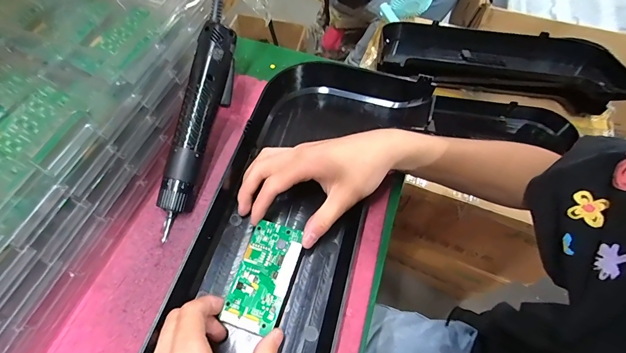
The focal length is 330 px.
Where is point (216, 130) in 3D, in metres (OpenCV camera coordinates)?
(-0.115, -0.054, 0.388)

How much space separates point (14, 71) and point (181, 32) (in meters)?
0.155

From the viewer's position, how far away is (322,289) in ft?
0.995

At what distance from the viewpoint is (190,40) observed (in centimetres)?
34.9

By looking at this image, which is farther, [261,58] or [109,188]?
[261,58]

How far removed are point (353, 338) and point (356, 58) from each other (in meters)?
1.250

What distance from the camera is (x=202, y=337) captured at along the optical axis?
0.224 metres

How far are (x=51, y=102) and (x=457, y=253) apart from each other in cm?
84.1

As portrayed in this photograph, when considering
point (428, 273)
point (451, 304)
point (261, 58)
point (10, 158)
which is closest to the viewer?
point (10, 158)

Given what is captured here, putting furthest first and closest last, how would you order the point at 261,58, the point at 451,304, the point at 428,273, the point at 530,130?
the point at 451,304 > the point at 428,273 > the point at 530,130 > the point at 261,58

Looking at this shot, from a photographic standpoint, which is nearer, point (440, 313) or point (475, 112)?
point (475, 112)

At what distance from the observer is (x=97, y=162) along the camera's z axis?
0.272 meters

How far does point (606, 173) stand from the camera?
0.953 ft

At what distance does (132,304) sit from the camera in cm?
29.0

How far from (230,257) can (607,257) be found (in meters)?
0.316

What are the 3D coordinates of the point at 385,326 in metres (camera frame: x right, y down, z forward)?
(0.101, 0.211, 0.467)

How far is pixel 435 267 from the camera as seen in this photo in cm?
92.2

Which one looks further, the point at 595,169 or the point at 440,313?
the point at 440,313

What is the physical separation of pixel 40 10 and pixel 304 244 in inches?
14.71

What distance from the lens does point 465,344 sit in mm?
447

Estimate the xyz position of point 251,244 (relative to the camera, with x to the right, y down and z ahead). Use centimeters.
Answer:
(-5.8, 6.4, 30.7)

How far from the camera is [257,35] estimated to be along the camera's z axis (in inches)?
61.08

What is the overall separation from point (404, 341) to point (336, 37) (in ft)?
4.370
